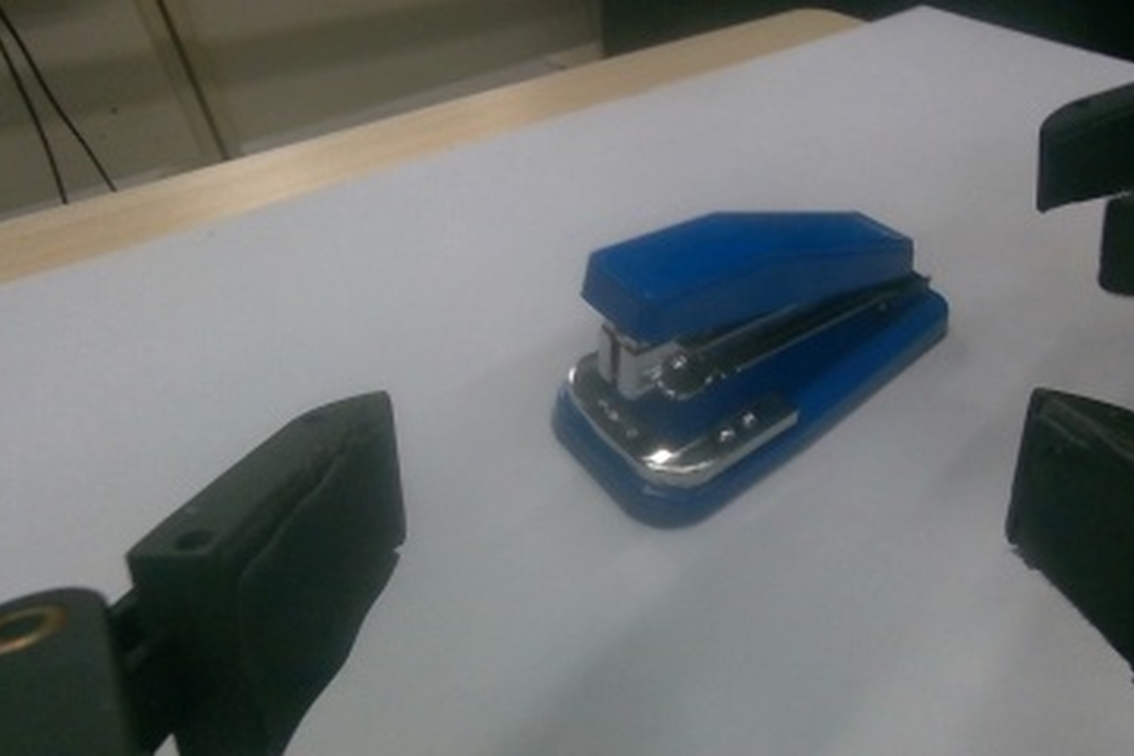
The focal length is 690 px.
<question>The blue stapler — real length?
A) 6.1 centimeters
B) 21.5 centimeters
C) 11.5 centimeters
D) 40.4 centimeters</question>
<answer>C)</answer>
